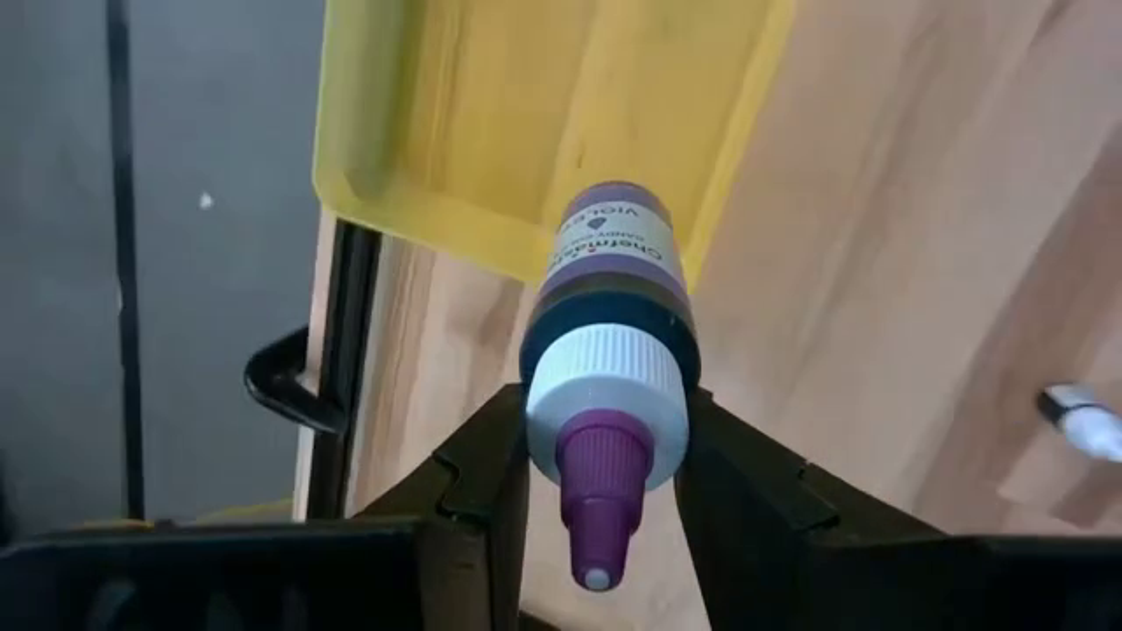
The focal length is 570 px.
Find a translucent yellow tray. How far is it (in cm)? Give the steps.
Pixel: (500, 102)
Edges: (316, 141), (745, 141)
Span in the image = 745 − 316 = 429 px
True span ≈ 21.1 cm
Distance from the camera = focal length × true span ÷ span in the image = 570 × 21.1 ÷ 429 = 28.0 cm
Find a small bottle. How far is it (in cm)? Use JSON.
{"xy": [609, 361], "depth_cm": 8.9}
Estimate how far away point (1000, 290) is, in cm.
25.4
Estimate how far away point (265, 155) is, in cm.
133.2
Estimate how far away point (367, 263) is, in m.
0.348
